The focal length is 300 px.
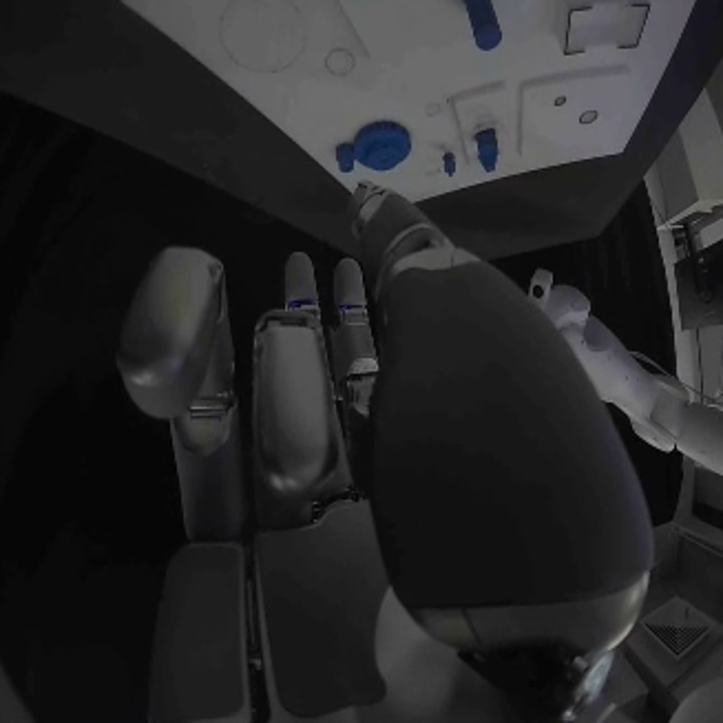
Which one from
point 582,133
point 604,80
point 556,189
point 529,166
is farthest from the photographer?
point 556,189

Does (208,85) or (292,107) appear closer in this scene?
(208,85)

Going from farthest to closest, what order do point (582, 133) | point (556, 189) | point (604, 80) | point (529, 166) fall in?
point (556, 189) → point (529, 166) → point (582, 133) → point (604, 80)

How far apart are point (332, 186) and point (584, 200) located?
1.453ft

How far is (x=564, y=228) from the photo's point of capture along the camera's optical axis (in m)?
0.528

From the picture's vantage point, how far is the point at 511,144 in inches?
10.72

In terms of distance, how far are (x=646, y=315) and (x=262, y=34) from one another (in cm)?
167.0

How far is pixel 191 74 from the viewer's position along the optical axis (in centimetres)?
17.1

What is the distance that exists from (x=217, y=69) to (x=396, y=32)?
0.136 m

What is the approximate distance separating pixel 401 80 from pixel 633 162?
38.5cm

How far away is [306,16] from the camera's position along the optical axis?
5.63 inches

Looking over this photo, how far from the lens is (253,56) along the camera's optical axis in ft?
0.545

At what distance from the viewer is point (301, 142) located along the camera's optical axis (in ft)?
0.870

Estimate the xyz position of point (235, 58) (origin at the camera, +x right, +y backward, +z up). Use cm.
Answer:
(-10.1, -16.5, 17.3)

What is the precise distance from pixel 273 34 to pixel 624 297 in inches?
61.98

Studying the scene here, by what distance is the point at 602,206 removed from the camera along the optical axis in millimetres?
421

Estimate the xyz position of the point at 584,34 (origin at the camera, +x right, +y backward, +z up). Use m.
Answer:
(0.153, -0.117, 0.186)

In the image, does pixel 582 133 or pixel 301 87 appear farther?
pixel 582 133

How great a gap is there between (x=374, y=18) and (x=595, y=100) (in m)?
0.231

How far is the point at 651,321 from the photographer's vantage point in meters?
0.988

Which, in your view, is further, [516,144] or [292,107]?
[516,144]

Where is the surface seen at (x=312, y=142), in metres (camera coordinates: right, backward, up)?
(-0.054, -0.267, 0.175)

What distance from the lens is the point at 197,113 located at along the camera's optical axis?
21.0cm
